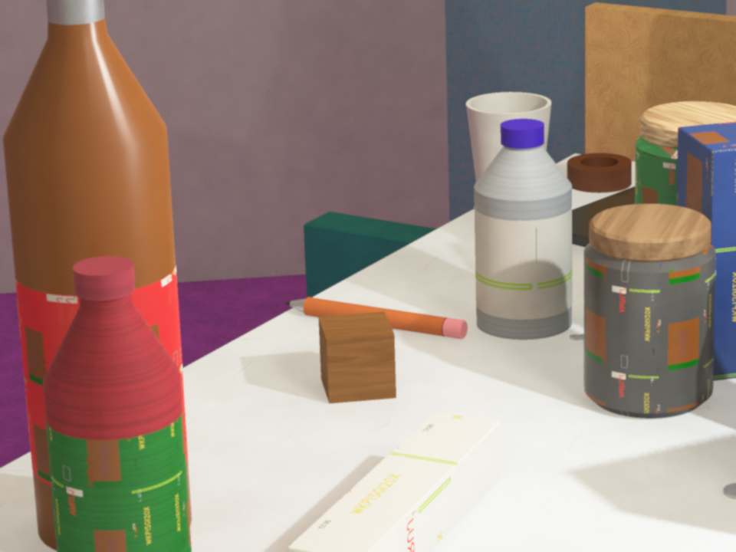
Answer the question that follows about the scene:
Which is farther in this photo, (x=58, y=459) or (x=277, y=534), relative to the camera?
(x=277, y=534)

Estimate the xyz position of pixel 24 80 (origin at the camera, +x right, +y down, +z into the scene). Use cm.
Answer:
(-64.0, -36.5, 412.4)

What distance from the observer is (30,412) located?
1.226 m

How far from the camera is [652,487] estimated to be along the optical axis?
1.293m

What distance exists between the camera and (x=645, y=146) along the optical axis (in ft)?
4.932

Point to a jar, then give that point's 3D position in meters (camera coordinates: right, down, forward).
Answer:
(649,310), at (0.173, 0.021, 1.360)

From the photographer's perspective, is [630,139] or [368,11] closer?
[630,139]

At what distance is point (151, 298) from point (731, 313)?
42.5 cm

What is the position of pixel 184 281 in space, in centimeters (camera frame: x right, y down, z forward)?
(-35.5, 1.1, 428.4)

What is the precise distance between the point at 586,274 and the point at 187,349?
8.518 feet

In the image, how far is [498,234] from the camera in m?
1.507

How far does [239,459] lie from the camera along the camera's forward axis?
4.431 ft

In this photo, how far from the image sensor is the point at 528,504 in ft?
4.192

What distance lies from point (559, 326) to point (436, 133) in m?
2.722

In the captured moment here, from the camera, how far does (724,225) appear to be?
1.411 m

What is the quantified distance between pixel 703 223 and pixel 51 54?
1.437 feet

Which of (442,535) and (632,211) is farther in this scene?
(632,211)

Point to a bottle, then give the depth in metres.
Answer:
(523, 238), 1.502 metres

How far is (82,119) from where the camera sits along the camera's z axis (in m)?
1.155
